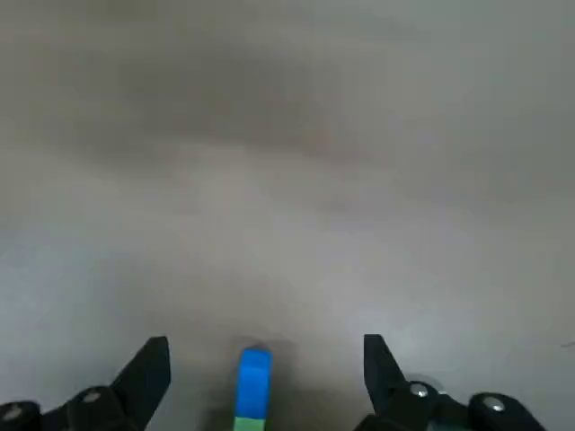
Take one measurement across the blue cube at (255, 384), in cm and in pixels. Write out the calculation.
Real size ≈ 1.9 cm
Edges: (238, 383), (269, 385)
Size in the image = sqrt((269 - 238)^2 + (385 - 383)^2) = 31 px
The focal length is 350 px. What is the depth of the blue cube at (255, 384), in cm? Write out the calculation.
Depth = focal length * real size / size in the image = 350 * 1.9 / 31 = 21.5 cm
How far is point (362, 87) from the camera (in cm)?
20.4
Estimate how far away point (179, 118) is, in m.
0.207
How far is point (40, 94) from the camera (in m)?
0.201
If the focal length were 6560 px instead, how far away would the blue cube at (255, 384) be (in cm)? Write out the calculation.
Depth = focal length * real size / size in the image = 6560 * 1.9 / 31 = 402.1 cm
